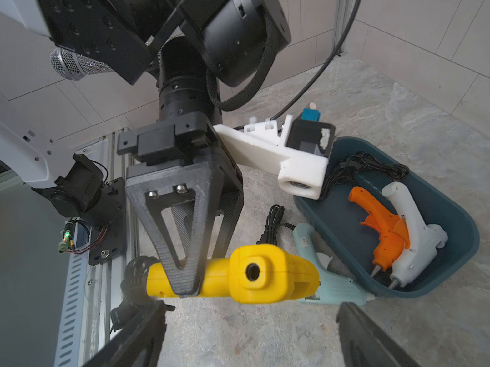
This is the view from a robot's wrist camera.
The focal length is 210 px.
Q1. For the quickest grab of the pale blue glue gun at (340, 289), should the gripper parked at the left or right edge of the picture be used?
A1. Right.

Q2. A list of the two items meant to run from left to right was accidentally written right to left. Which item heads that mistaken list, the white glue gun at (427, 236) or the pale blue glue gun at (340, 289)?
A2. The white glue gun.

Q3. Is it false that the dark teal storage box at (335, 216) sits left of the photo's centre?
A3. Yes.

